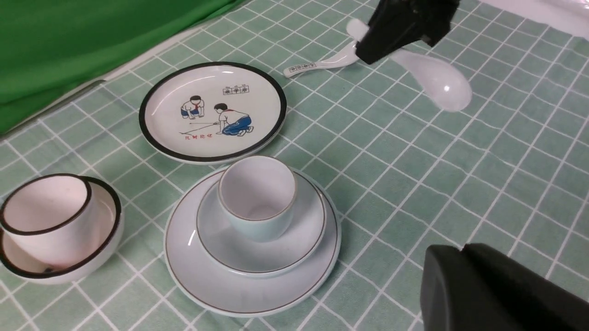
Q1. Along the viewing direction, how far away is the point at (346,197)?
A1. 18.9 inches

Q2. If I drew a straight line from the point at (346,197) to the point at (84,138), how long would it be?
A2. 13.4 inches

Q3. Give me the range from the camera to the point at (487,174).
A3. 19.7 inches

Q4. Need depth of the point at (286,123) from the camera.
A4. 21.8 inches

Q5. Say the depth of the point at (221,162).
A5. 19.1 inches

Q6. Report the point-to-point distance between the point at (487,174) and the point at (286,123).
A6. 10.1 inches

